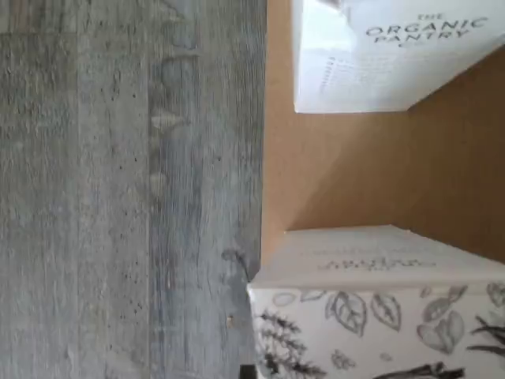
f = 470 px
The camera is 14 inches above the floor.
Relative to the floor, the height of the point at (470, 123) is 3 inches.
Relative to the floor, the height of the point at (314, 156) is 3 inches.
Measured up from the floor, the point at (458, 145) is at 3 inches.
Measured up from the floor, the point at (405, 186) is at 3 inches.
